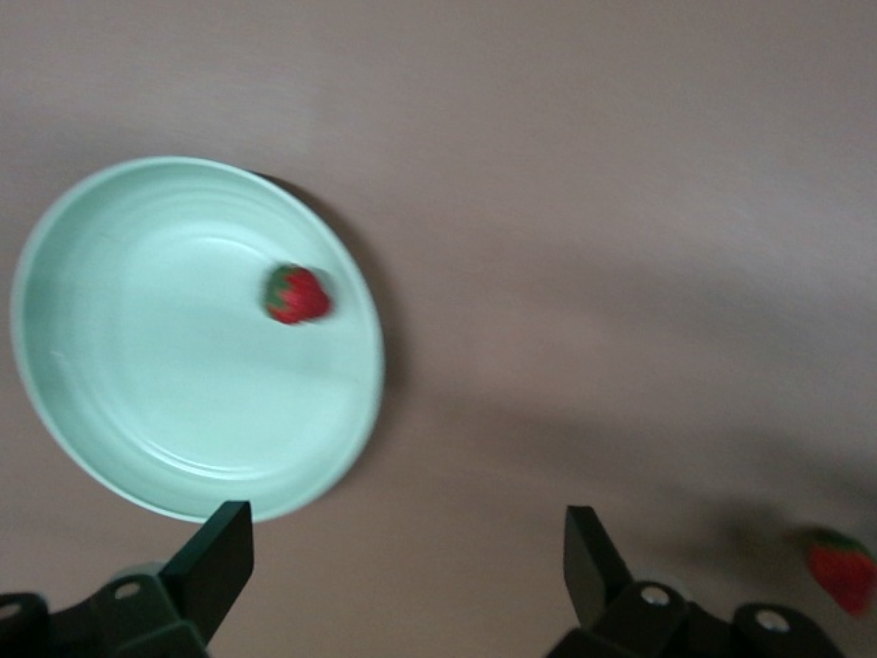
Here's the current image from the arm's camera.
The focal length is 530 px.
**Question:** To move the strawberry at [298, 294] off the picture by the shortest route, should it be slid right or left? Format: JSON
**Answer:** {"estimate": "left"}

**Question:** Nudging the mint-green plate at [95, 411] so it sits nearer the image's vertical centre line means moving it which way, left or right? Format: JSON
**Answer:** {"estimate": "right"}

